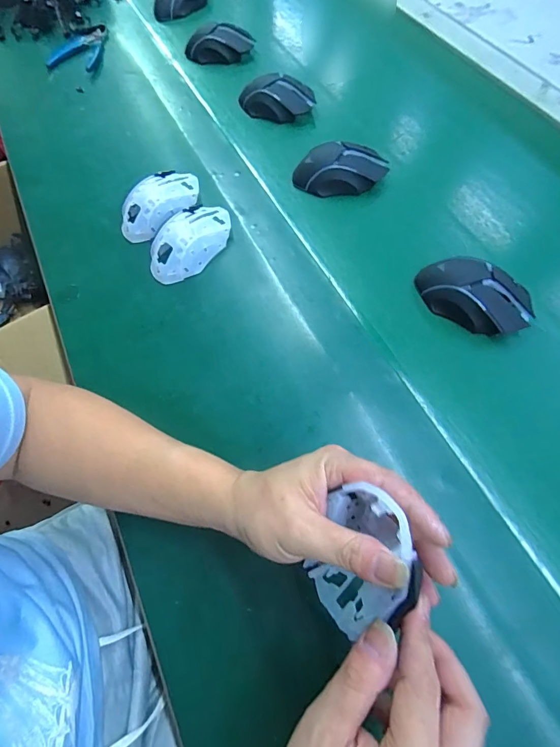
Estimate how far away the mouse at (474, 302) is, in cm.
41.4
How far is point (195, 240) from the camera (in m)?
0.45
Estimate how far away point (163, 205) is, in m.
0.47
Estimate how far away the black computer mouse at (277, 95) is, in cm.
57.2
